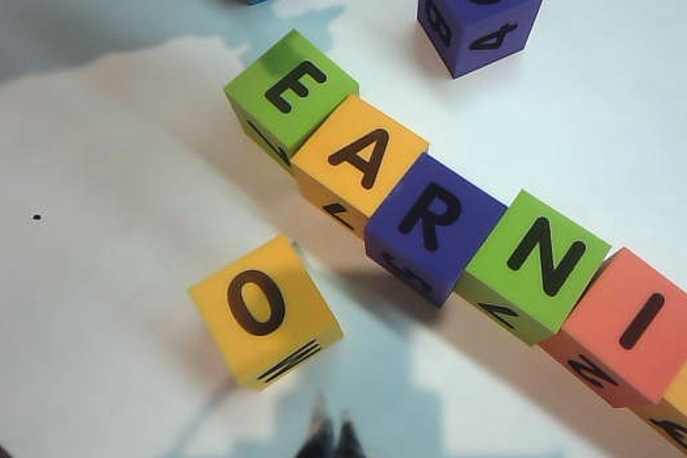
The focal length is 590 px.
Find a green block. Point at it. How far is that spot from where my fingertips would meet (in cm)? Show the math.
Where the fingertips would meet: at (334, 436), depth ≈ 9.6 cm
Green block: at (532, 268), depth ≈ 24.6 cm
Forward = object depth - fingertip depth = 24.6 - 9.6 = 15.0 cm
Right of the fingertips ≈ 6.8 cm
Down from the fingertips ≈ -1.1 cm
Distance = √(forward² + right² + down²) = √(15.0² + 6.8² + (-1.1)²) = 16.5 cm
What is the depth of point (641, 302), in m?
0.24
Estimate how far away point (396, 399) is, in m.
0.30
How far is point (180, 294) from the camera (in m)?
0.31
